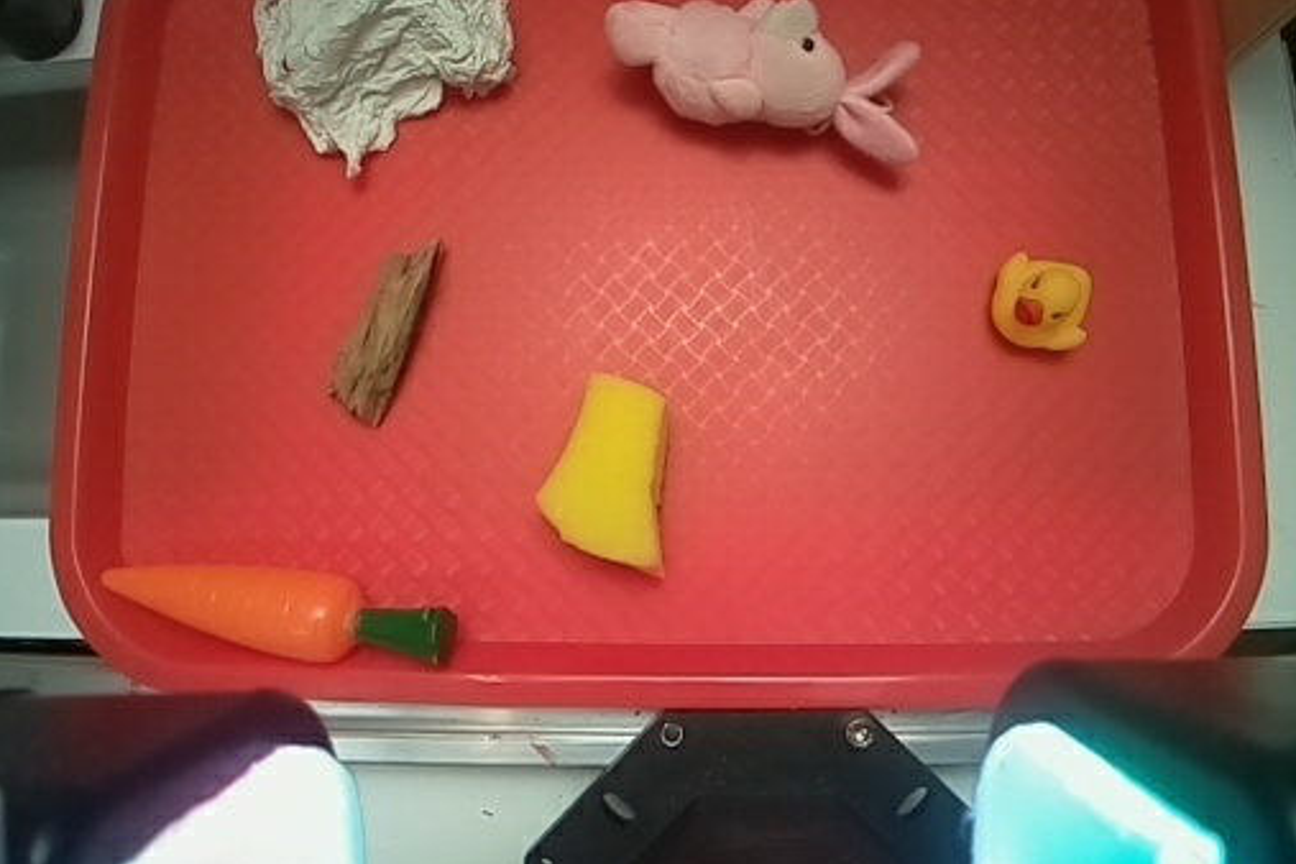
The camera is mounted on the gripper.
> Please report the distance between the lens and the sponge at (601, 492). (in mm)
263 mm.
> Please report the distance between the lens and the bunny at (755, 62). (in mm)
272 mm.
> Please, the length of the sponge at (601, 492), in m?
0.06 m.
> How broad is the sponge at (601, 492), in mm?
34 mm.
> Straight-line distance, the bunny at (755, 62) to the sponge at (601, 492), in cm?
15 cm.
